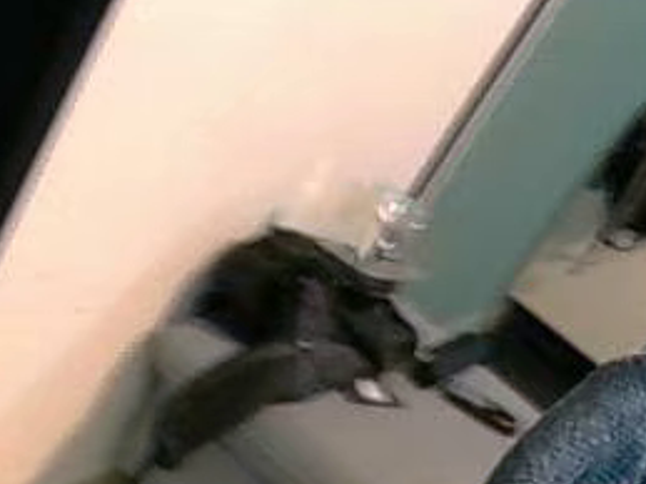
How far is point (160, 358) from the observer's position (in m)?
1.138

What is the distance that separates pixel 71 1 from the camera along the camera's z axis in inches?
30.56

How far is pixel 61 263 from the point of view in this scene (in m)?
0.944

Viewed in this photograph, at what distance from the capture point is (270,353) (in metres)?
1.072

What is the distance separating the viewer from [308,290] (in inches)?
44.20

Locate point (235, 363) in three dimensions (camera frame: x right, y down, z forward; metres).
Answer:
(-0.090, 0.127, 1.070)

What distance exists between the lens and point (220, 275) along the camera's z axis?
1.144 meters

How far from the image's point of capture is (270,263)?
44.18 inches

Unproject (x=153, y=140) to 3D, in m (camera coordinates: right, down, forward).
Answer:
(-0.147, -0.087, 0.934)

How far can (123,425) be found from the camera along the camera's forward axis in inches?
48.44

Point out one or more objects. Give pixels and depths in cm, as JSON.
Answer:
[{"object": "hem", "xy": [634, 420], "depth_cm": 11.2}]
